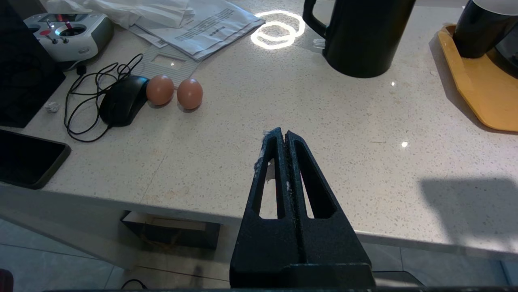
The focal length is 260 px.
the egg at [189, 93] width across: 43mm.
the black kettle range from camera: 452mm.
